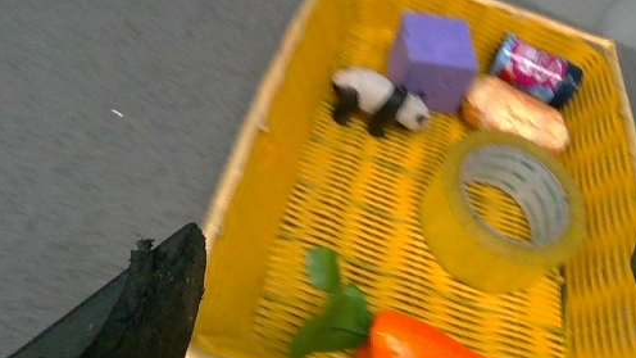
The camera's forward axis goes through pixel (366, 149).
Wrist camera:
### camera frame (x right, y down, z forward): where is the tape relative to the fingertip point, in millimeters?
(70, 53, 231)

